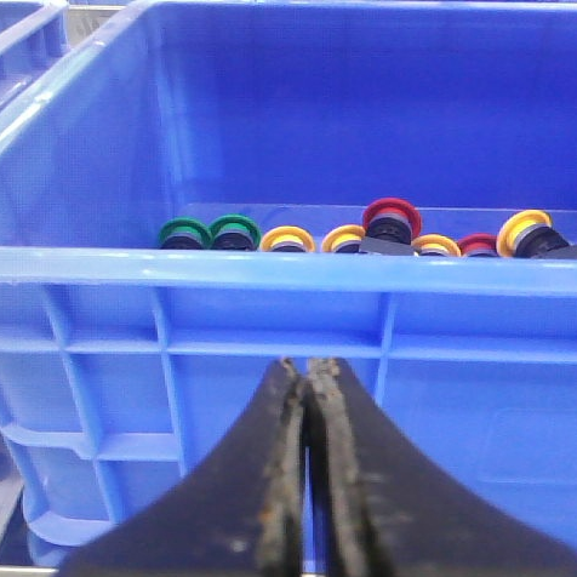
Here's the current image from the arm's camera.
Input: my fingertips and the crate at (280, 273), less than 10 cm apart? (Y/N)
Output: Y
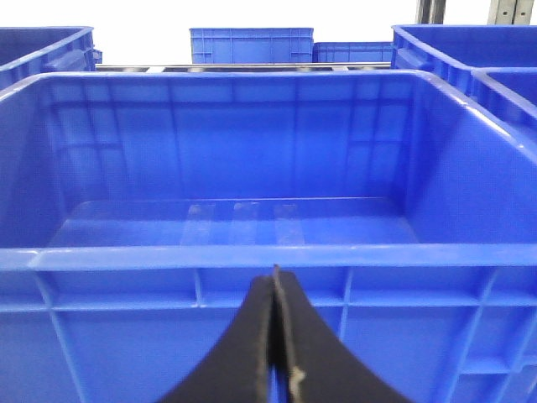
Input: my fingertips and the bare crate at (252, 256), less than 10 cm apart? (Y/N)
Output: Y
